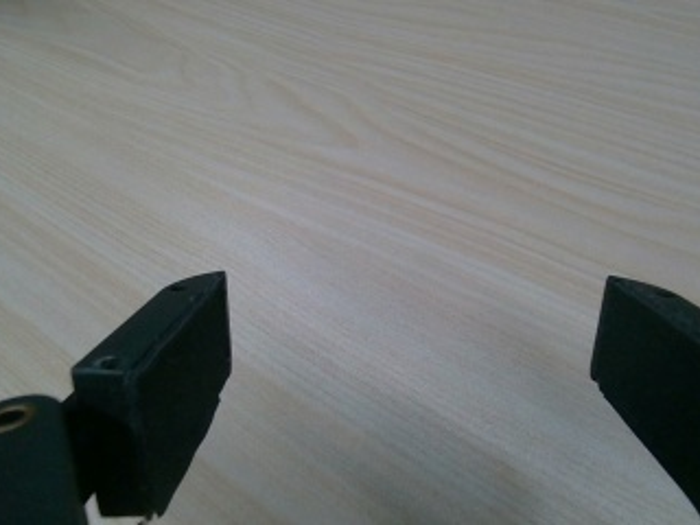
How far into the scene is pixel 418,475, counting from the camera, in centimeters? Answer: approximately 12.4 centimeters
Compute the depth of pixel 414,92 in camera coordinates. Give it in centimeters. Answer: approximately 22.5 centimeters
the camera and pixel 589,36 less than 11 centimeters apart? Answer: no
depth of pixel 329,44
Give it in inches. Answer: approximately 10.0 inches
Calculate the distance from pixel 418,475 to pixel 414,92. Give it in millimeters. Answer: approximately 171 millimeters
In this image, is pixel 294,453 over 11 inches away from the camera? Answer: no
